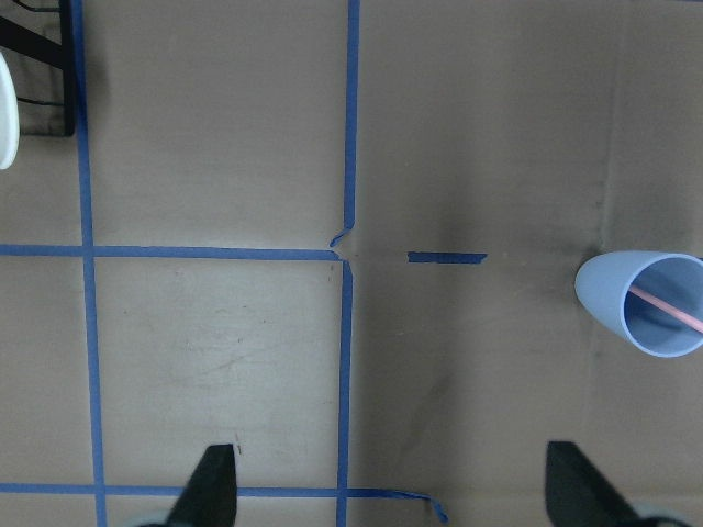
The range from the camera to pixel [597, 361] is 493mm.
A straight line from pixel [21, 402] to pixel [125, 205] would be 219mm long.
From the viewpoint of this photo, pixel [126, 184] is 460mm away.
